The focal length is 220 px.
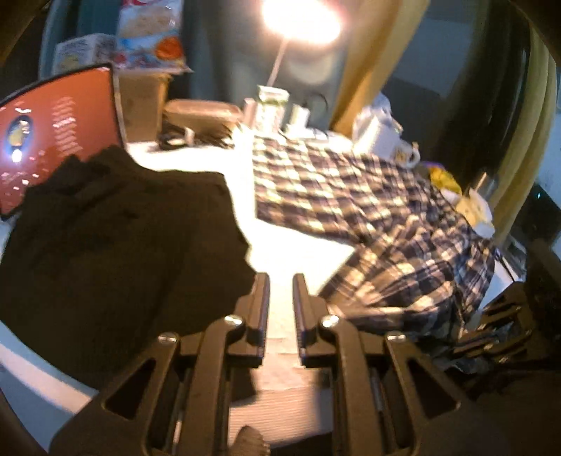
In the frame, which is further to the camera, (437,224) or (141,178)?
(437,224)

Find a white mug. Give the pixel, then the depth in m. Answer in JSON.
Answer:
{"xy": [403, 151], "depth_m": 0.518}

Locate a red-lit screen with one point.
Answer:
(59,140)

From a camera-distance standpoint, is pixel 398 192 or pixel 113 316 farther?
pixel 398 192

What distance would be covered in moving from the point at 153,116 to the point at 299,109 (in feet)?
1.129

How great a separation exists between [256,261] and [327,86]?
0.459 m

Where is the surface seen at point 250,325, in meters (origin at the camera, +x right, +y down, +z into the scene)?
(-0.011, 0.039, 0.078)

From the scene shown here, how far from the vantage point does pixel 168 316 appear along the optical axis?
13.4cm

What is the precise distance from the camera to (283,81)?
426 millimetres

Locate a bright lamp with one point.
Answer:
(298, 24)

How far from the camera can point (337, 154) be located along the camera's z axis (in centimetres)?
46.7

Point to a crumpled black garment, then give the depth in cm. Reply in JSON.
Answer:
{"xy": [115, 245], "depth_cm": 15.1}

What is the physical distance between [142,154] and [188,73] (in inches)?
10.43

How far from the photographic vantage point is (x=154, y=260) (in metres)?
0.156

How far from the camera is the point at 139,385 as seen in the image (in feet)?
0.146

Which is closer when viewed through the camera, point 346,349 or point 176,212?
point 346,349

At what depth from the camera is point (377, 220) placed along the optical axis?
11.89 inches

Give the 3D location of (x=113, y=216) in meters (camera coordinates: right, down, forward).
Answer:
(-0.165, -0.011, 0.167)

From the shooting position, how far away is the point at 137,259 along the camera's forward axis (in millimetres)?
151

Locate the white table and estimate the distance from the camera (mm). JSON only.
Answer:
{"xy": [298, 245], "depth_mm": 242}

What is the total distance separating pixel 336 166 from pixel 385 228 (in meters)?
0.189

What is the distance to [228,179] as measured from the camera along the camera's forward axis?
30.4 cm
